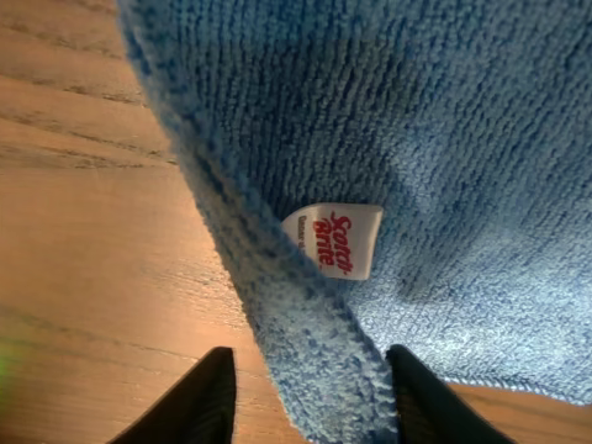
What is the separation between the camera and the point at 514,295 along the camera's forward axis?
0.10 meters

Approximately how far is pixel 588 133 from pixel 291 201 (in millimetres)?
58

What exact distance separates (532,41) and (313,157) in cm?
4.1

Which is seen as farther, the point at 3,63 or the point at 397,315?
the point at 397,315

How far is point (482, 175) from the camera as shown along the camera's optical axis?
79mm

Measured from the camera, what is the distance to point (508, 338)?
0.11m

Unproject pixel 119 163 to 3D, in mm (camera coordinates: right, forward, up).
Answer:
(-38, 86, 13)

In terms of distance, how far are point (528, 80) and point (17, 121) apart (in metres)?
0.10

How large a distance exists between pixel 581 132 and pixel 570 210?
1.8 cm

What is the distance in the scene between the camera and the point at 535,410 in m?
0.14

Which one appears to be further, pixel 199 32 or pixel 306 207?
pixel 306 207

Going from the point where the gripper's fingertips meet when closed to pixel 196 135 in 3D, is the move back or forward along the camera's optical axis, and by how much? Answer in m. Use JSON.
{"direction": "back", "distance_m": 0.026}

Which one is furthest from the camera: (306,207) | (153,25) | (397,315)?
(397,315)

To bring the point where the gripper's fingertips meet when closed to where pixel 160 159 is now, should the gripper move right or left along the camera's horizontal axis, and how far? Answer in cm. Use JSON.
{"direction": "left", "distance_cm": 2.9}

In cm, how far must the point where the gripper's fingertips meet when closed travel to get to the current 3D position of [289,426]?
8.1

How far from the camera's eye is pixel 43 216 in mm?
98

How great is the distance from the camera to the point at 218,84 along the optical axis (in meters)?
0.07

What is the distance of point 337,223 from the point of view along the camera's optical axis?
8.7 cm

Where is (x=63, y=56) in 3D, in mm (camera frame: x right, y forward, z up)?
(-42, 72, 30)

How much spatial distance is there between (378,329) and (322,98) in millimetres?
68

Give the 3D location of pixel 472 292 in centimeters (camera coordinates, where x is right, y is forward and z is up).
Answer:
(4.5, 10.1, -1.8)

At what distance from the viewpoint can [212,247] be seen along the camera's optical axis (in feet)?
0.33

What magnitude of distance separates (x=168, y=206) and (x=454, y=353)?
0.293 ft

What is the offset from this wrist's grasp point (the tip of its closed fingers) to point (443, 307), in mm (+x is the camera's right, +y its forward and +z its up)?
(38, 9, 11)

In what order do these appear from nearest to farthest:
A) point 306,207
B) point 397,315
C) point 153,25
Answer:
point 153,25, point 306,207, point 397,315

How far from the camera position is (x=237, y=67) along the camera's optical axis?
6.8 cm
